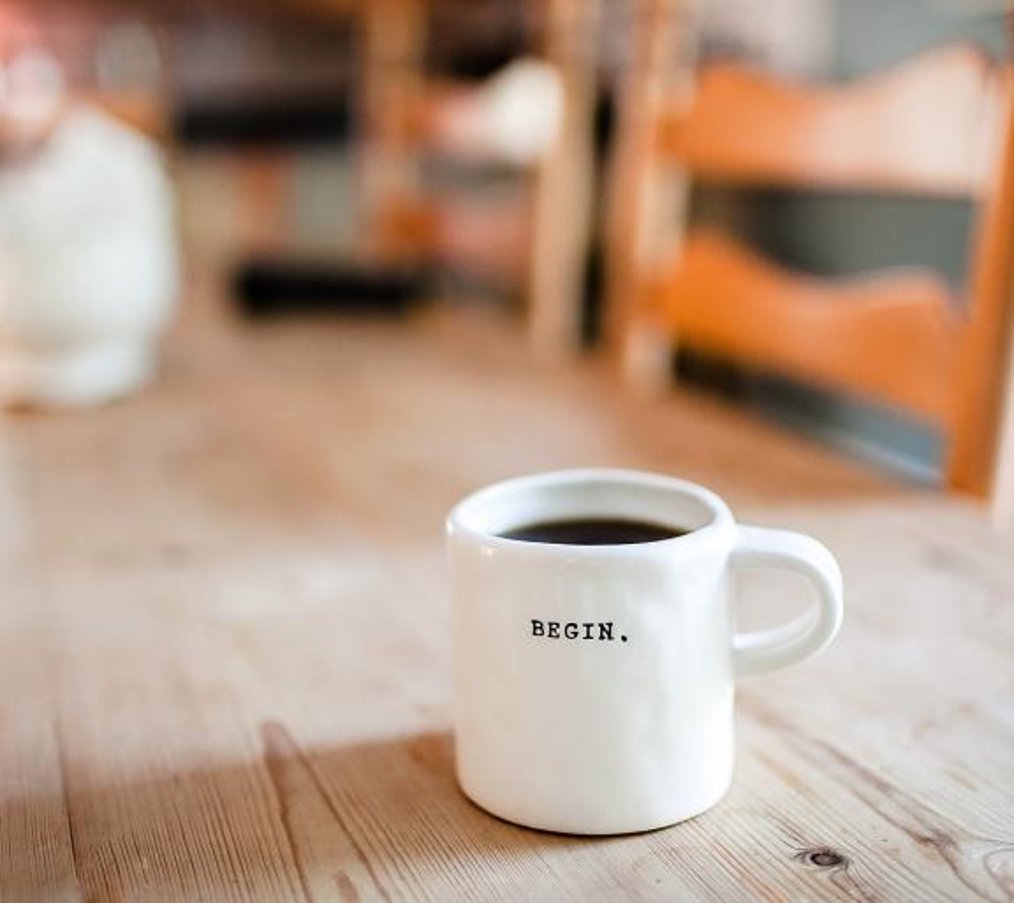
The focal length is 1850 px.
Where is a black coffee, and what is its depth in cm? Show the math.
Pixel: (594, 532)
Endpoints: (500, 534), (687, 532)
Size in the image = √((687 - 500)² + (534 - 532)²) = 187 px
True size ≈ 5.8 cm
Distance from the camera = focal length · true size / size in the image = 1850 · 5.8 / 187 = 57.4 cm
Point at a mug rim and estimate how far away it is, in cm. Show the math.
Pixel: (590, 474)
Endpoints: (449, 513), (727, 506)
Size in the image = √((727 - 449)² + (513 - 506)²) = 278 px
True size ≈ 8.6 cm
Distance from the camera = focal length · true size / size in the image = 1850 · 8.6 / 278 = 57.2 cm
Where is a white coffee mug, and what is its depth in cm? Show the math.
Pixel: (609, 650)
Endpoints: (479, 805), (726, 506)
Size in the image = √((726 - 479)² + (805 - 506)²) = 388 px
True size ≈ 11.4 cm
Distance from the camera = focal length · true size / size in the image = 1850 · 11.4 / 388 = 54.4 cm
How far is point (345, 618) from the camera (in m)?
0.727
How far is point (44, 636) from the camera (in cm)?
71.3
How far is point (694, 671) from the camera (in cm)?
54.3
